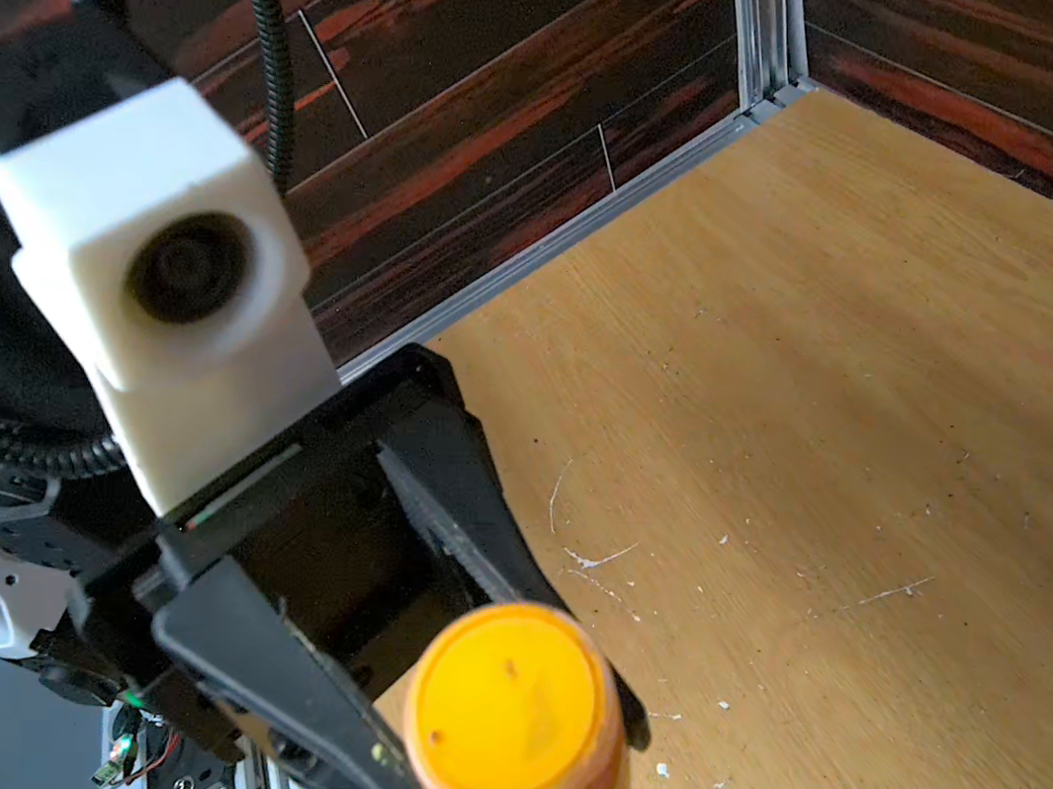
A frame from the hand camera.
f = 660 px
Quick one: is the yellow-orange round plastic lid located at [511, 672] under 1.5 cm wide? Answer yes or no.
No.

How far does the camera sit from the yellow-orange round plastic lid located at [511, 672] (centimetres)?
11

